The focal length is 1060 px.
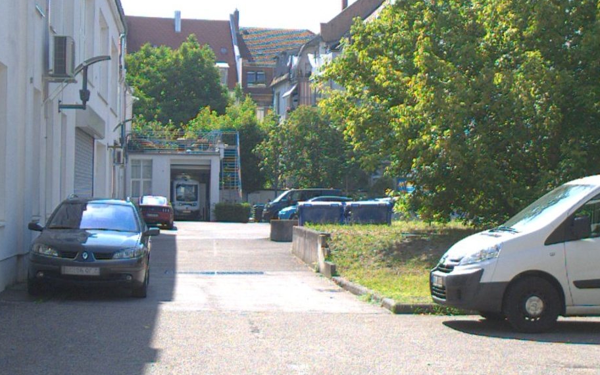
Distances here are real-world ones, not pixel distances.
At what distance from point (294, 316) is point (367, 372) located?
4652 mm

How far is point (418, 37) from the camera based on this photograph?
77.6 feet

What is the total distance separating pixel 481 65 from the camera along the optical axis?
880 inches

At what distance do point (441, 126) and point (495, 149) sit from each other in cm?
213

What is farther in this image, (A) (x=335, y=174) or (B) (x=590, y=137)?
(A) (x=335, y=174)

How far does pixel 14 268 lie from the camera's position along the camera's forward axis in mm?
16890

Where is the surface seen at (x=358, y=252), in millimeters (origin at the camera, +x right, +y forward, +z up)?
(1201, 21776, -1265)

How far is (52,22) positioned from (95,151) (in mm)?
12892

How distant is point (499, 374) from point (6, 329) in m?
5.43

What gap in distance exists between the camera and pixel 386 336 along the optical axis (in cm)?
1184

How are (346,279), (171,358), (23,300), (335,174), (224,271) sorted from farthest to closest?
(335,174) > (224,271) > (346,279) > (23,300) > (171,358)

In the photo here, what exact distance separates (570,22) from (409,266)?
18.5ft

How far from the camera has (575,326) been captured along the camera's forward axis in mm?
13267

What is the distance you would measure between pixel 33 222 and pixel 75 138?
9836 millimetres

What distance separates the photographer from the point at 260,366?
30.7ft

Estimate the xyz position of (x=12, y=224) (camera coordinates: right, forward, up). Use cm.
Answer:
(-452, 1657, -56)

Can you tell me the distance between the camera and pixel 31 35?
17944 millimetres

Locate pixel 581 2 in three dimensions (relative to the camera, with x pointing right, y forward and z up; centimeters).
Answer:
(616, 2336, 386)

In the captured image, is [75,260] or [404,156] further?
[404,156]

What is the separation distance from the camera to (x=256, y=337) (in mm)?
11494

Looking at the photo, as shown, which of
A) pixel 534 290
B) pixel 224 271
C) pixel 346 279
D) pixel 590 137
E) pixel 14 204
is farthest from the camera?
pixel 224 271

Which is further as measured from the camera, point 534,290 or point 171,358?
point 534,290

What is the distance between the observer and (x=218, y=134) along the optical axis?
75.1 meters
